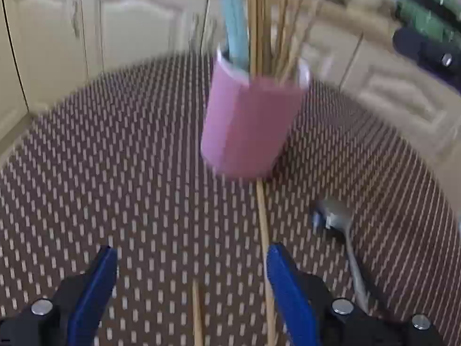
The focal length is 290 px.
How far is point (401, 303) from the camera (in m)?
0.204
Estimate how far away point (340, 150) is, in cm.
32.8
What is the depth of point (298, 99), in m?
0.218
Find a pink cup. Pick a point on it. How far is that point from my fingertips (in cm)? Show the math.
Where the fingertips would meet: pixel (189, 251), depth: about 13.1 cm
Pink cup: pixel (249, 119), depth: about 22.2 cm
Forward = object depth - fingertip depth = 22.2 - 13.1 = 9.1 cm
Right of the fingertips: about 4.7 cm
Down from the fingertips: about -7.9 cm
Total distance = sqrt(forward^2 + right^2 + down^2) = sqrt(9.1^2 + 4.7^2 + (-7.9)^2) = 12.9 cm
